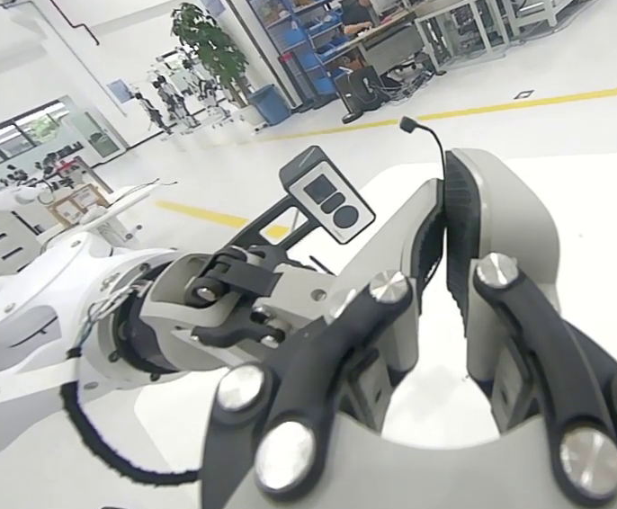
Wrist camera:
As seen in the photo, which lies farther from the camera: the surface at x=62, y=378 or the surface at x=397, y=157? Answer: the surface at x=397, y=157
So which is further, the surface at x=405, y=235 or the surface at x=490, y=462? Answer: the surface at x=405, y=235
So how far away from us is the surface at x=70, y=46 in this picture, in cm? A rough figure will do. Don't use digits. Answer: six hundred sixty-seven centimetres
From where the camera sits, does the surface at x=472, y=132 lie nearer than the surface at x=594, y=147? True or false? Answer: false
